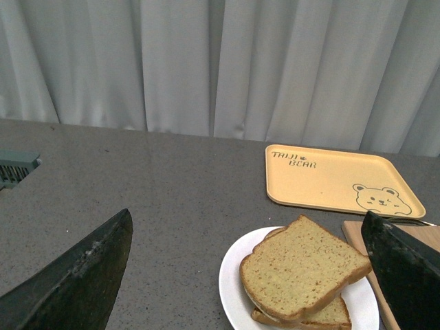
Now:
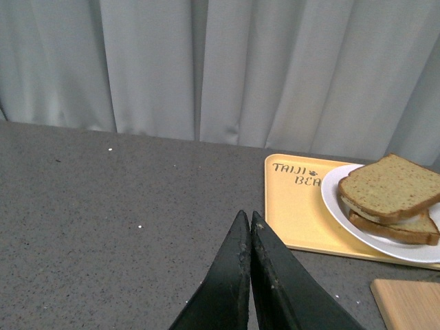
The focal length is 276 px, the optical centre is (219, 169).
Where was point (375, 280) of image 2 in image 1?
[345, 222]
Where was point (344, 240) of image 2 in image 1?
[325, 201]
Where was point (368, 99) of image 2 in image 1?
[343, 100]
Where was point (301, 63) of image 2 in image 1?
[291, 74]
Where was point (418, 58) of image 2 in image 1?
[377, 69]
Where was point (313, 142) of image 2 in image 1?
[303, 136]
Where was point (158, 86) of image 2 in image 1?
[182, 94]
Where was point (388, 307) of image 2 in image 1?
[351, 236]
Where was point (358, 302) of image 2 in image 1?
hidden
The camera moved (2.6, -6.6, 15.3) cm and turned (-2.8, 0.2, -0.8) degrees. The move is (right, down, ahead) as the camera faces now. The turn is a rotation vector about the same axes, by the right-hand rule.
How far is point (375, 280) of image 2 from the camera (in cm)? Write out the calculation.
Same point in image 1: (345, 222)
Lens distortion: small
With the camera's turn undone = (345, 222) rotated by (2.8, -0.2, 0.8) degrees = (342, 210)
Shift in y = 210 - 280 = -70 px
Pixels from centre = 210 - 169 = 41 px
Depth = (focal length * move down - pixels from centre * move ahead) / shift = (276 * (-6.6) - 41 * 15.3) / (-70) = (-1821.6 - 627.3) / (-70) = -2448.9 / (-70) = 35.0 cm
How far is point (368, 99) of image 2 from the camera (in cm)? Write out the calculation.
Same point in image 1: (343, 100)
Lens distortion: small
With the camera's turn undone = (343, 100) rotated by (2.8, -0.2, 0.8) degrees = (345, 87)
Shift in x = 345 - 368 = -23 px
Pixels from centre = 345 - 219 = 126 px
Depth = (focal length * move right - pixels from centre * move ahead) / shift = (276 * 2.6 - 126 * 15.3) / (-23) = (717.6 - 1927.8) / (-23) = -1210.2 / (-23) = 52.6 cm
